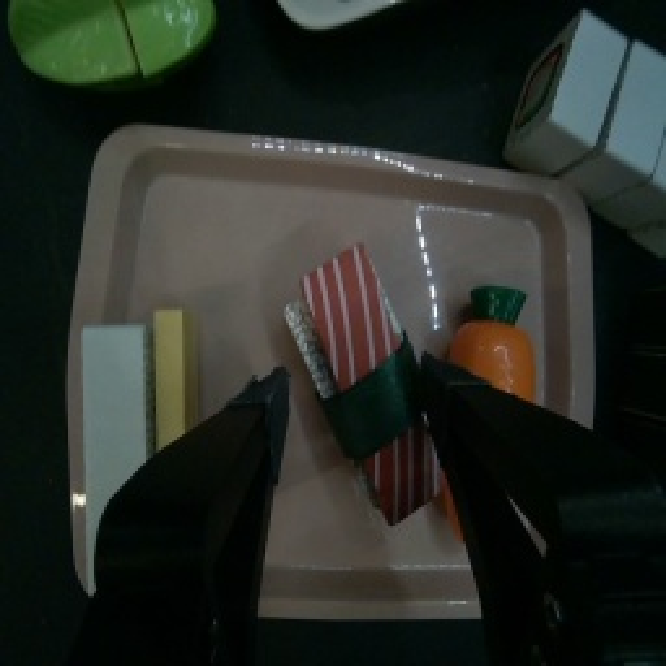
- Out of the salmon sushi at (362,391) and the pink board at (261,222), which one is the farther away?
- Probably the pink board.
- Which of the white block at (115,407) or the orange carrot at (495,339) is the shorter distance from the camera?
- The white block is nearer.
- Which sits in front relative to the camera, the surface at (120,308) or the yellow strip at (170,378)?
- I'd say the yellow strip at (170,378).
